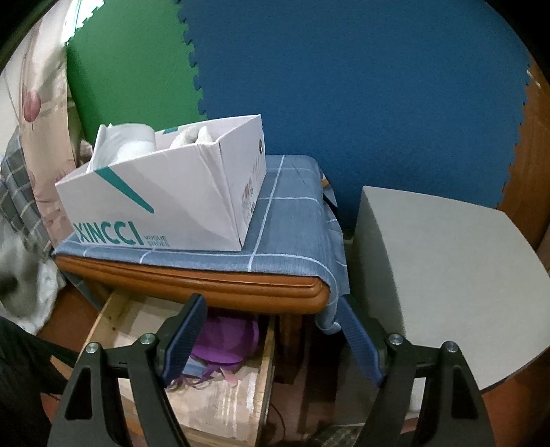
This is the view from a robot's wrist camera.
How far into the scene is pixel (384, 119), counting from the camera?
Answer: Its depth is about 40.0cm.
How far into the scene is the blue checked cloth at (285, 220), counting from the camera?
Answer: Its depth is about 25.4cm.
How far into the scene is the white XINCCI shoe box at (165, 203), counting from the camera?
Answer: Its depth is about 18.1cm.
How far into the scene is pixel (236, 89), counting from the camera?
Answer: Its depth is about 42.9cm.
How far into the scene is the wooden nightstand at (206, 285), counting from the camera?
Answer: Its depth is about 18.8cm.
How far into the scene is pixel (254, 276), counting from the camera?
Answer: Its depth is about 18.7cm.
